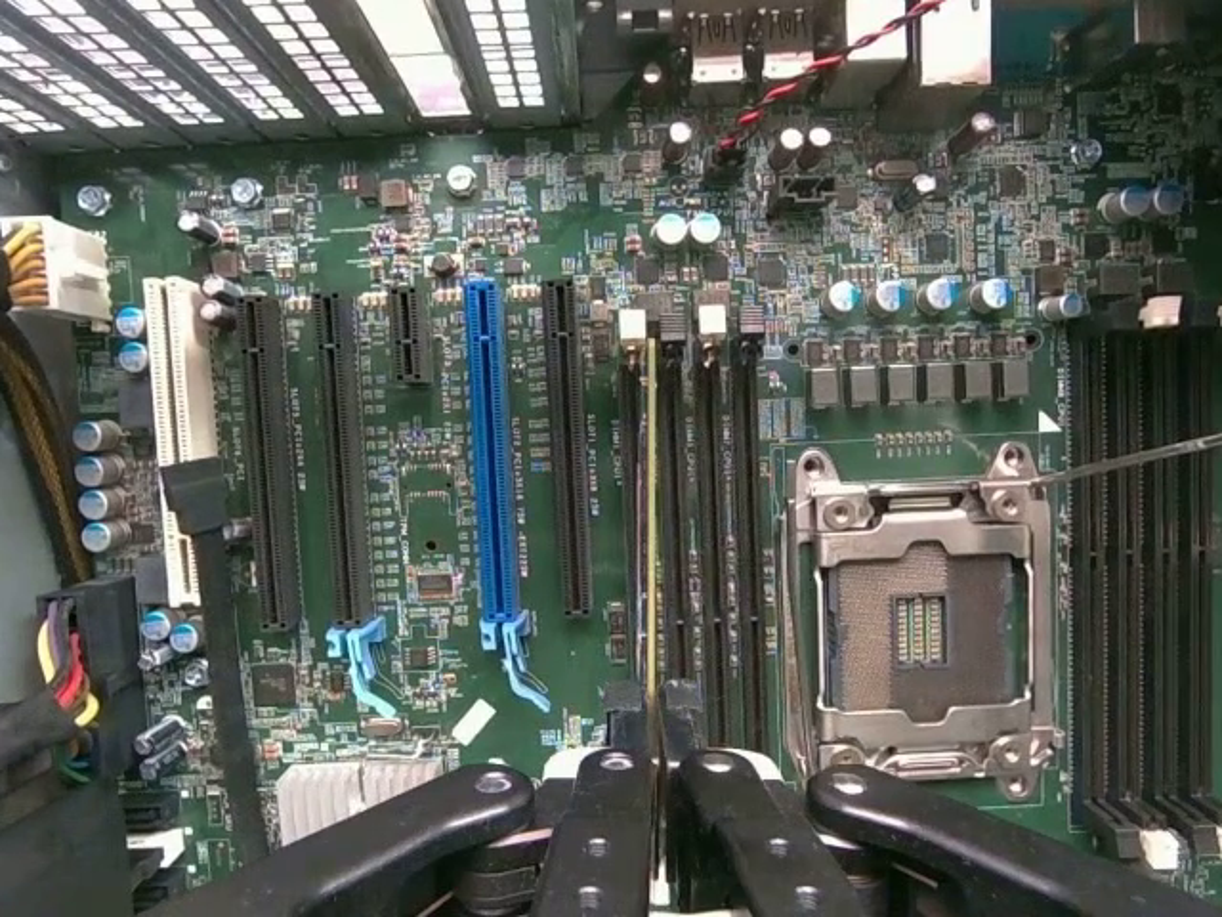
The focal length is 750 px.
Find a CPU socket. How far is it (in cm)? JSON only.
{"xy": [919, 602], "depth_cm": 20.9}
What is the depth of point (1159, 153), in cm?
20.6
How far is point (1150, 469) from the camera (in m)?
0.209
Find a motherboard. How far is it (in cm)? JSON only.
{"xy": [569, 411], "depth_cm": 20.2}
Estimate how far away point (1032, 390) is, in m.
0.209
